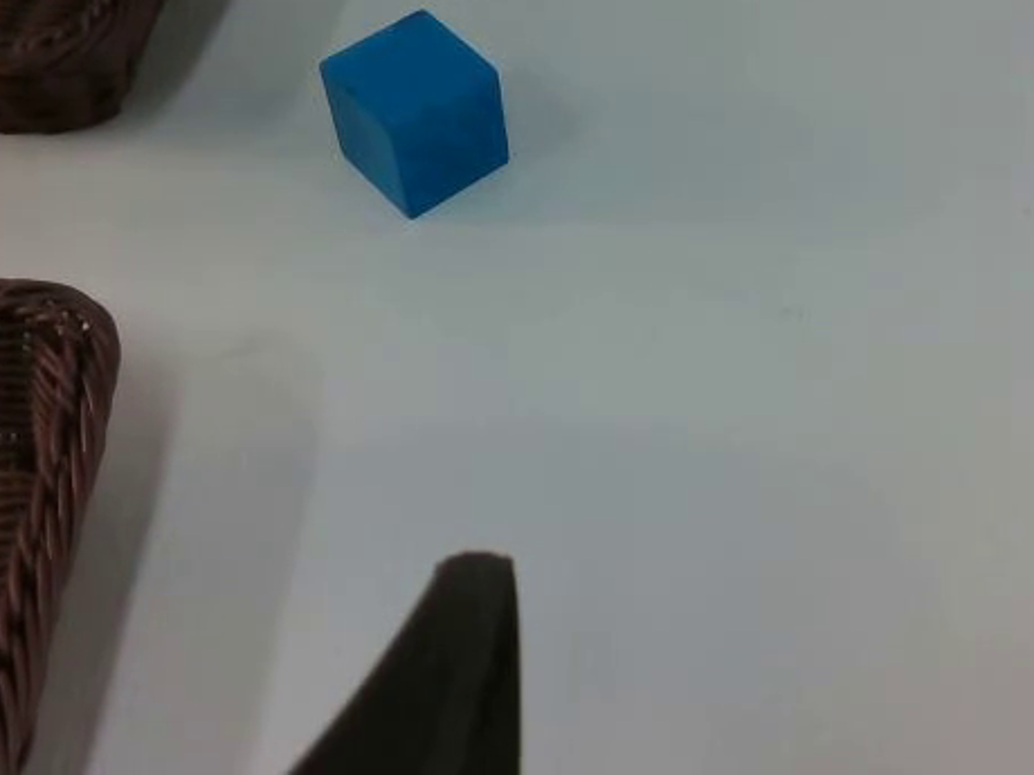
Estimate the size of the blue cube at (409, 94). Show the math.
Real span: about 6.7 cm
Opposite edges: (377, 31), (459, 189)
Span in pixels = sqrt((459 - 377)^2 + (189 - 31)^2) = 178 px
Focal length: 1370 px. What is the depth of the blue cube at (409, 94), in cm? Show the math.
Distance from the camera = focal length * real span / span in pixels = 1370 * 6.7 / 178 = 51.6 cm
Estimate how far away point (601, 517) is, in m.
0.438
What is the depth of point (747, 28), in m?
0.588
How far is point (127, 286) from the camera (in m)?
0.513
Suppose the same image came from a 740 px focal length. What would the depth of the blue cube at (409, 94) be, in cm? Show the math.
Distance from the camera = focal length * real span / span in pixels = 740 * 6.7 / 178 = 27.9 cm
